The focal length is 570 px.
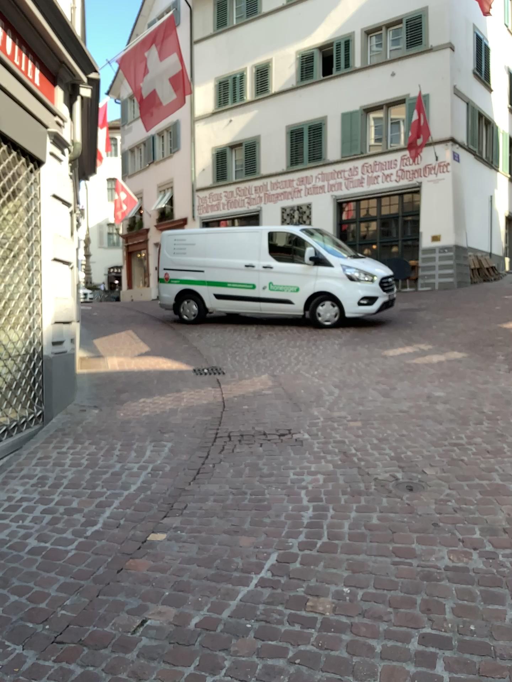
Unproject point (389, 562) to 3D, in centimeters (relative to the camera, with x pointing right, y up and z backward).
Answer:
(57, -97, -248)

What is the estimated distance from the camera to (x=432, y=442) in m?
3.97

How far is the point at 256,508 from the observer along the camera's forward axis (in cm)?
309

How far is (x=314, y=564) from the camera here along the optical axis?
2.51 metres

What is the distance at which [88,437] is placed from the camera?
4336mm

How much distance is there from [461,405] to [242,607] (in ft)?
10.4

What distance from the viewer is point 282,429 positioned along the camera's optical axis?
4.49m

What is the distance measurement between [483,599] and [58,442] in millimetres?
3082

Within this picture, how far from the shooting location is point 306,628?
2088 millimetres

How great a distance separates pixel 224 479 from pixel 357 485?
31.9 inches

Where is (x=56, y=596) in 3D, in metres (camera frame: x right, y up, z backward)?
(-0.85, -1.09, -2.42)

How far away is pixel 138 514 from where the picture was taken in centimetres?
311

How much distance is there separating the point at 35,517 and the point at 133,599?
3.33 ft

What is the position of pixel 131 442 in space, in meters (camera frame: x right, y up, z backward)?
(-0.94, -0.76, -4.24)

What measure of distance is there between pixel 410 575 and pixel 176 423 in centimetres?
268

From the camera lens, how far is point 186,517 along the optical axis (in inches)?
120

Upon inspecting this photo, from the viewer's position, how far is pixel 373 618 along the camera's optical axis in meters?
2.12
